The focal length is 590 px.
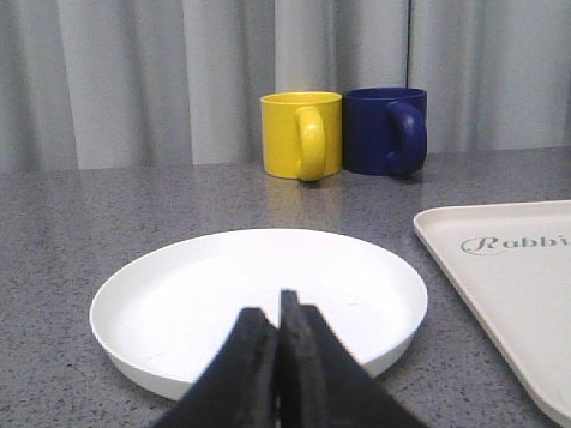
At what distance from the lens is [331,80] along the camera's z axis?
2.254 feet

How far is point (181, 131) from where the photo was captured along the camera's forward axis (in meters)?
0.716

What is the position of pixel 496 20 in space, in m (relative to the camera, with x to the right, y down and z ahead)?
(0.236, -0.217, 0.667)

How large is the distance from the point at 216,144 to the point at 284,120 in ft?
0.414

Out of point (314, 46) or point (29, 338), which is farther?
point (314, 46)

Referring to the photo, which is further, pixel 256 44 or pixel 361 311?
pixel 256 44

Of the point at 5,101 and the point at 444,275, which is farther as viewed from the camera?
the point at 5,101

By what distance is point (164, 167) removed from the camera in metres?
0.698

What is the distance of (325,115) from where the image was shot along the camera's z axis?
23.65 inches

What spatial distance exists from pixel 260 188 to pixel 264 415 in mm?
511

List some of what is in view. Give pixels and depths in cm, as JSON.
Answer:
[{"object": "white plate", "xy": [180, 297], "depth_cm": 36.8}]

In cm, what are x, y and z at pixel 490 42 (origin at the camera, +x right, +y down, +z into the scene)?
(23.3, -19.5, 67.7)

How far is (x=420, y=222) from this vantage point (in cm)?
45.5

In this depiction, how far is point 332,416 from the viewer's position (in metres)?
0.077

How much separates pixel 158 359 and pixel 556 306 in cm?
22.1

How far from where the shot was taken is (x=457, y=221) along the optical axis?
1.535 ft

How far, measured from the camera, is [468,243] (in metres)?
0.427

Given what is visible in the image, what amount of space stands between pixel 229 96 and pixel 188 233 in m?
0.251
